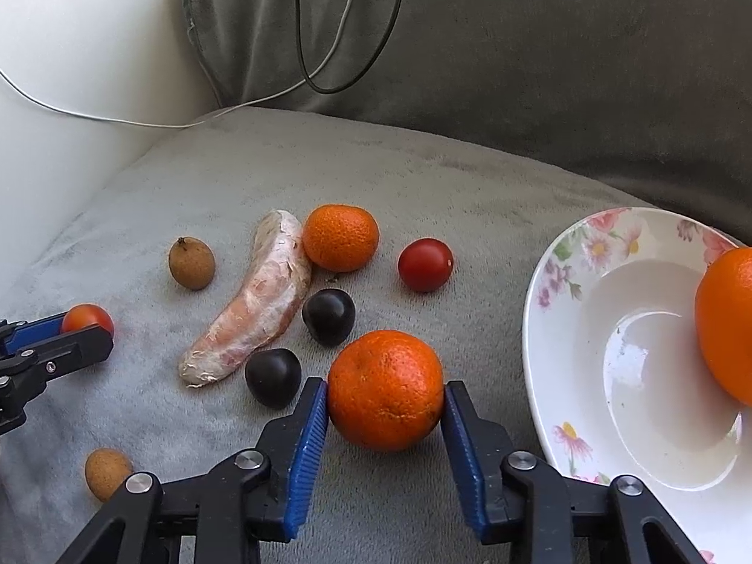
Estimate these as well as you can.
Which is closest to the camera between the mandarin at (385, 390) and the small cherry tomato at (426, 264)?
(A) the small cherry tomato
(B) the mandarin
B
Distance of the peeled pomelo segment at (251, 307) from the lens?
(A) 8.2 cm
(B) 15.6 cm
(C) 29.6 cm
B
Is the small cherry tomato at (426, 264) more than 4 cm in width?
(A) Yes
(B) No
B
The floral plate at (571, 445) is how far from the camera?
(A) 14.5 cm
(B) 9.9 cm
B
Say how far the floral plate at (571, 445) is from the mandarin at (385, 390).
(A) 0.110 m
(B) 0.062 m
B
